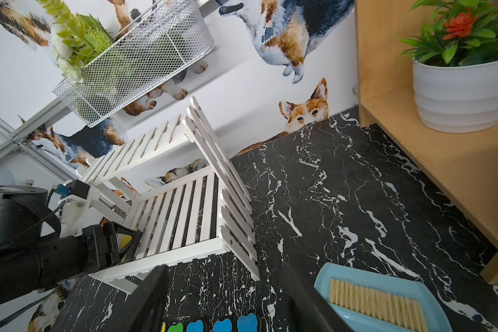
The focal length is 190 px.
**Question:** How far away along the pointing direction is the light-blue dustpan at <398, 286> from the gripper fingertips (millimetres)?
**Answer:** Roughly 110 millimetres ahead of the tips.

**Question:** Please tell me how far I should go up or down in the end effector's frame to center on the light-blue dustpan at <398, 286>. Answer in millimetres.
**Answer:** Go 176 millimetres down.

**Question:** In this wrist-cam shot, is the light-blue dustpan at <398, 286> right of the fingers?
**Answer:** yes

